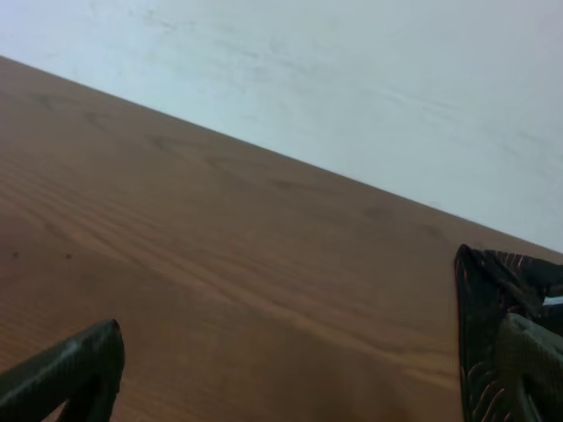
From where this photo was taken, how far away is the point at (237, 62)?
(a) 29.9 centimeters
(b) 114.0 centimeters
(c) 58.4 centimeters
(c) 58.4 centimeters
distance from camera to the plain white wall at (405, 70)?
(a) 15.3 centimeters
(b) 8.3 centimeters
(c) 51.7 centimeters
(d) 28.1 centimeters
(c) 51.7 centimeters
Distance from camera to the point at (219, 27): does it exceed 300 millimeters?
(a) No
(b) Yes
(b) Yes
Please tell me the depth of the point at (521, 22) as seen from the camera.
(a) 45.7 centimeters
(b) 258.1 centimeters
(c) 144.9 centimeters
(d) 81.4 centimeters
(a) 45.7 centimeters
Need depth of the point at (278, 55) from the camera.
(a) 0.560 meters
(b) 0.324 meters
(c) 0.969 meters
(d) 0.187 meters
(a) 0.560 meters
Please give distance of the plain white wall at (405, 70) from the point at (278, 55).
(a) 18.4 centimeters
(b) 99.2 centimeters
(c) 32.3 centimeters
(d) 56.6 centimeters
(a) 18.4 centimeters
